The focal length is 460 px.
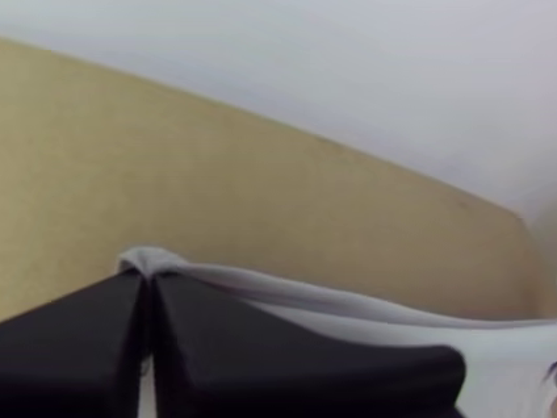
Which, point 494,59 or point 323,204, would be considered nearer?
point 323,204

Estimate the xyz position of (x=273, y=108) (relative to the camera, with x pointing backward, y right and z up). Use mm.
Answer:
(-541, -4, 120)

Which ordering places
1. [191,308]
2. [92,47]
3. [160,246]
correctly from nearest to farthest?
[191,308], [160,246], [92,47]

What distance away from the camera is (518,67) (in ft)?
2.033

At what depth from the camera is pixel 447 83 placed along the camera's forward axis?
59.6 centimetres

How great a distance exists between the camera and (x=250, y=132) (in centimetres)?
48.7

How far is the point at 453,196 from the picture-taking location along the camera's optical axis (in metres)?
0.736

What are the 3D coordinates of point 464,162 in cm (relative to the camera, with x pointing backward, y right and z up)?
(-76.4, 33.8, 7.2)

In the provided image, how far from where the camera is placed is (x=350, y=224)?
0.488 meters

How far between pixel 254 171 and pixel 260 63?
0.129m

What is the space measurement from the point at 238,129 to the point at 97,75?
15.7cm

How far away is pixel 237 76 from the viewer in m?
0.490

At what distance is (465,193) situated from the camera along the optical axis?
30.86 inches

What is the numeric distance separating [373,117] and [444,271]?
0.735 ft

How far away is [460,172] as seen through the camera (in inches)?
31.04

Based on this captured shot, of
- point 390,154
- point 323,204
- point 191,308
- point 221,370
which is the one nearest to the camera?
point 221,370

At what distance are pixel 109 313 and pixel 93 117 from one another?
0.331 m

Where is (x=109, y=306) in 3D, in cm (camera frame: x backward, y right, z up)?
(-7.2, -2.8, -1.7)

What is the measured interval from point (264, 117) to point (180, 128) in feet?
0.439

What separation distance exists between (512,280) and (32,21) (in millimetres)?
777

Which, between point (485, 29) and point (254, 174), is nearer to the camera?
point (254, 174)

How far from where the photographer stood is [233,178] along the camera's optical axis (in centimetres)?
42.1

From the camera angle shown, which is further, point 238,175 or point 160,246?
point 238,175
